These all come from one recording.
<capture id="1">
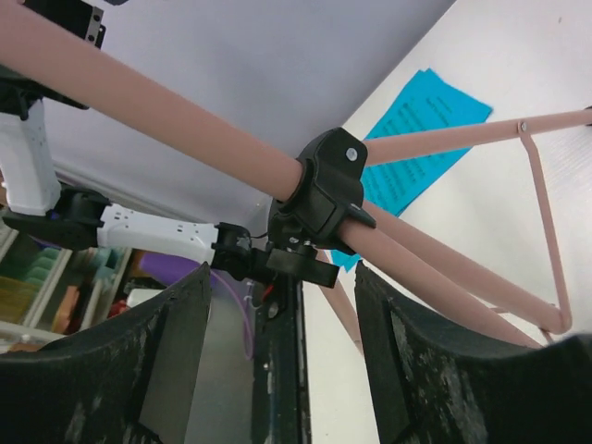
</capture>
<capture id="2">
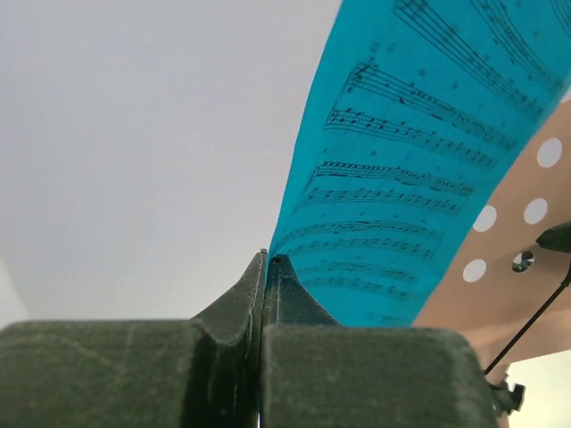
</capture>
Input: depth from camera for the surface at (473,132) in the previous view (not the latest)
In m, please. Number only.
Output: 0.226
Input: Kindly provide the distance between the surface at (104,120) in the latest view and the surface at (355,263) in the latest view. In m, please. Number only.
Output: 0.379
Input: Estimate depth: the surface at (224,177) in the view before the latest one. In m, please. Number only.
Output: 0.936
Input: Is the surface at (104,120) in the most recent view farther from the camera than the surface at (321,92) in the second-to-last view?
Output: No.
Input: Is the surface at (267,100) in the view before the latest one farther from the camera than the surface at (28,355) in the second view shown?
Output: Yes.
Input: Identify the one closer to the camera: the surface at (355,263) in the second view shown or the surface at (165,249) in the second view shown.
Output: surface at (355,263) in the second view shown
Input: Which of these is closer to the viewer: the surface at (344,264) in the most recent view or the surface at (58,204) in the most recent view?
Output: surface at (344,264) in the most recent view
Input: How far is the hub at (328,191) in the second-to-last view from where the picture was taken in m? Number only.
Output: 0.153
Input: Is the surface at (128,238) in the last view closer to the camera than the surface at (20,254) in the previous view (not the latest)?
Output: Yes.
